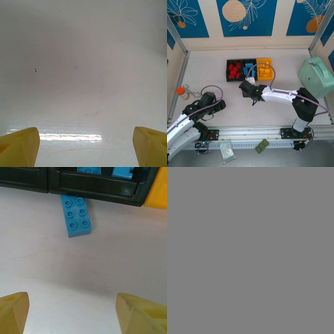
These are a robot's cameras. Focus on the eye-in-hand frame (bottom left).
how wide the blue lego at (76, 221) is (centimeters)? ~3.2 cm.
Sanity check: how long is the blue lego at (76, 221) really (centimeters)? ~5.4 cm.
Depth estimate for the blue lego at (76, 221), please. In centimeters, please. ~17.9 cm.
